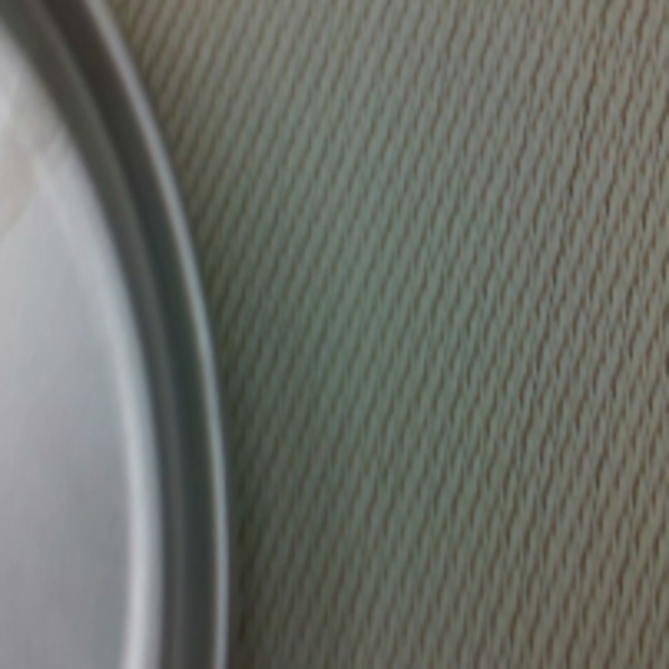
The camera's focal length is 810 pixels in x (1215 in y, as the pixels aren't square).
Determine the distance from the spot at (114, 193) to the woven mat seen at (471, 332). Round it. Tell me briefly. It may not be in the frame, in which case answer missing.
I'd say 6 centimeters.
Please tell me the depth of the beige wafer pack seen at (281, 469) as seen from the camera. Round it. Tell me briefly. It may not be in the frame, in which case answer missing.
missing
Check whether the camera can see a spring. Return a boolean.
False
Measure the spot at (21, 577) to the spot at (432, 154), straight line. Round it. Tell me briefly.
8 centimeters or so.
What's the z-distance of the spot at (283, 54) from the camera? Round it. Tell me briefly.
Around 13 centimeters.
